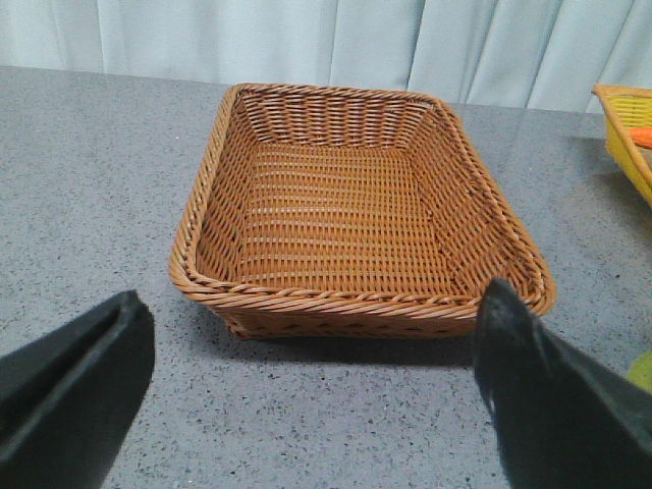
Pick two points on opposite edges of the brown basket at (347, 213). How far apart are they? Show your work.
Real size ≈ 24.1 cm
Edges: (185, 211), (511, 211)
Apparent size = 511 − 185 = 326 px
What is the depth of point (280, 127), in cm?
55.8
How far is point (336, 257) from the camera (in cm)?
40.8
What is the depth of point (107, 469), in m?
0.086
